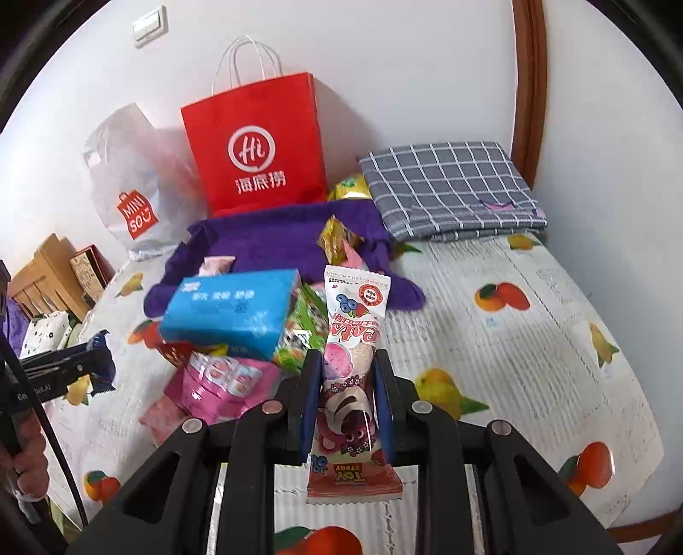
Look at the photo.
| the fruit-print tablecloth at (512, 342) observed depth | 0.245 metres |
| the folded grey checked cloth at (453, 192) observed depth | 0.430 metres |
| the light blue box at (235, 312) observed depth | 0.235 metres |
| the long pink-and-white strawberry snack stick at (354, 337) observed depth | 0.118 metres |
| the red paper bag at (256, 145) observed depth | 0.371 metres |
| the green packet at (303, 329) observed depth | 0.207 metres |
| pixel (506, 244) distance from viewpoint | 0.377 metres |
